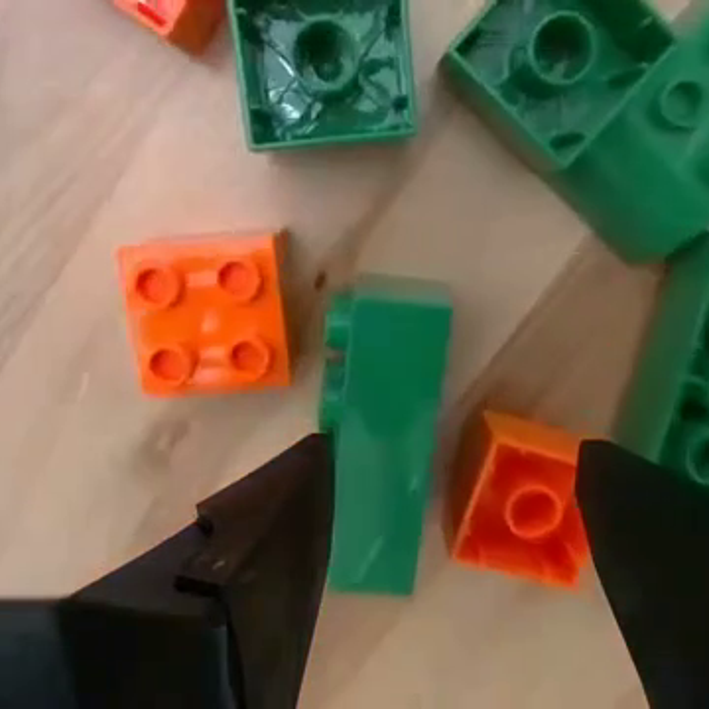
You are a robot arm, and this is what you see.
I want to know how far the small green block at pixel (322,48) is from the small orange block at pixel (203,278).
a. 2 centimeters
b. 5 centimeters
b
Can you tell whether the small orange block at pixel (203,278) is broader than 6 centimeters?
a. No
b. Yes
a
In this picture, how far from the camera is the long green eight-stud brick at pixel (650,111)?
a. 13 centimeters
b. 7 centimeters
a
